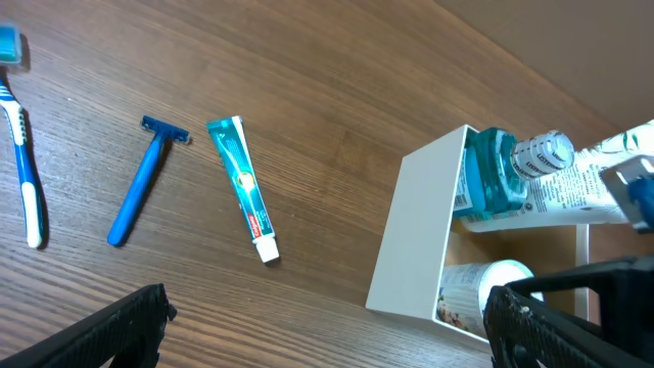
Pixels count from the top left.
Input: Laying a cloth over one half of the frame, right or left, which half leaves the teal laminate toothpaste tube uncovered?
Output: right
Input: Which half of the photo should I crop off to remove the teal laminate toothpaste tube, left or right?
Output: left
